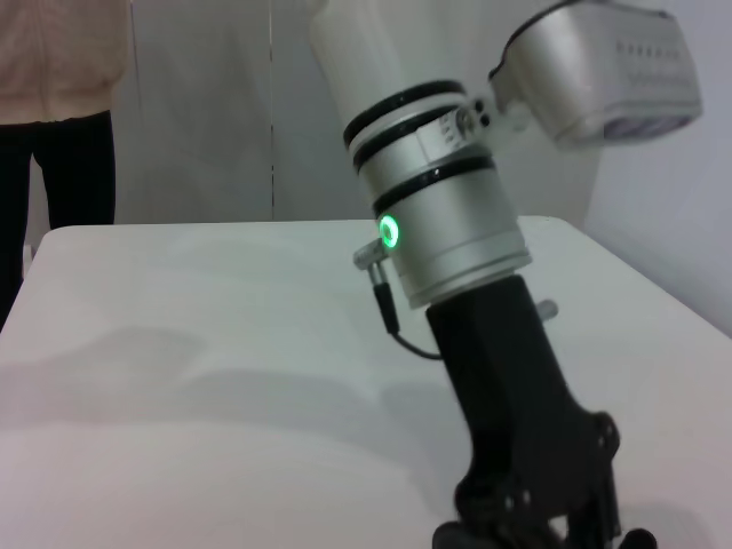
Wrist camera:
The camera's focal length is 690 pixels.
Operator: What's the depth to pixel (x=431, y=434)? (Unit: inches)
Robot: Approx. 18.0 inches
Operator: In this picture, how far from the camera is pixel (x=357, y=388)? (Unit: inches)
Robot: Approx. 19.6 inches
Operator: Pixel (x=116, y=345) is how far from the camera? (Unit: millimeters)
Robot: Approx. 520 millimeters
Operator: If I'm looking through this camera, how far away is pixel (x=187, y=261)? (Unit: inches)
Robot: Approx. 26.0 inches
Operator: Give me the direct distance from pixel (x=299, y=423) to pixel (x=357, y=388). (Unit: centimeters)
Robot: Approx. 5.9 centimeters
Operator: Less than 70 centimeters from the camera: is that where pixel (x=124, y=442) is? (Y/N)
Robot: Y
